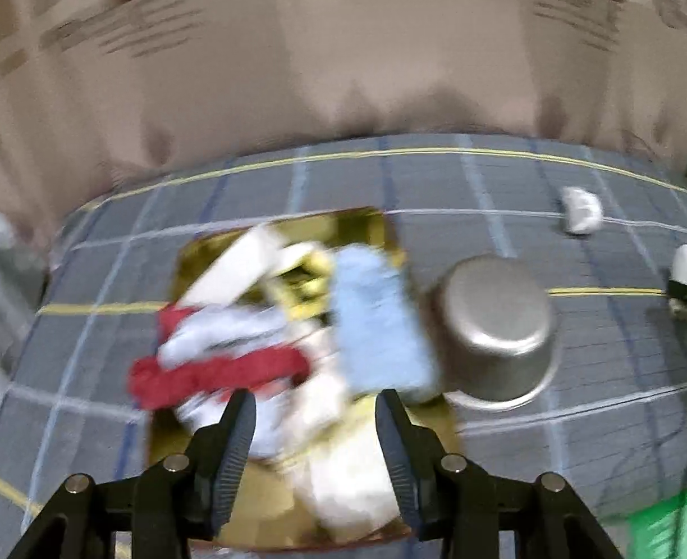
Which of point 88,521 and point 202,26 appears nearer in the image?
point 88,521

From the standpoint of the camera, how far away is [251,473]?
0.189m

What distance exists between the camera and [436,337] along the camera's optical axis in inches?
8.60

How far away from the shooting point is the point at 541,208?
33.9 centimetres

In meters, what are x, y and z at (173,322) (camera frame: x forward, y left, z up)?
(0.198, 0.108, -0.026)

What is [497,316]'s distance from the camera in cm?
20.9

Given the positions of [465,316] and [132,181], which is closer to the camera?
[465,316]

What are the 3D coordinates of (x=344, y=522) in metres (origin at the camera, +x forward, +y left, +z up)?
(0.151, -0.003, -0.129)

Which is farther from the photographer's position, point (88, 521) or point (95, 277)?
point (95, 277)

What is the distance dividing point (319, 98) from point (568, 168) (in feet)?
1.132

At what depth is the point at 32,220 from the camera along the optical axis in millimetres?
374

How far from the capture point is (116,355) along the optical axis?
0.256m

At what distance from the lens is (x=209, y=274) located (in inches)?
8.65

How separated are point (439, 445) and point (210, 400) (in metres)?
0.141

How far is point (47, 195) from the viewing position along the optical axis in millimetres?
373

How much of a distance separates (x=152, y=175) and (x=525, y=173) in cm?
53.2

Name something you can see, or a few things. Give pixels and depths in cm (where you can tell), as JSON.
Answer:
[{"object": "upturned steel pot", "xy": [494, 332], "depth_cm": 20.2}, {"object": "red cloth", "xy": [214, 375], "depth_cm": 18.1}, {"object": "light blue cloth", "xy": [376, 321], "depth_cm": 21.4}, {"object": "gold tray", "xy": [259, 504], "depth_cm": 17.5}, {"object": "green sheet", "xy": [679, 535]}]
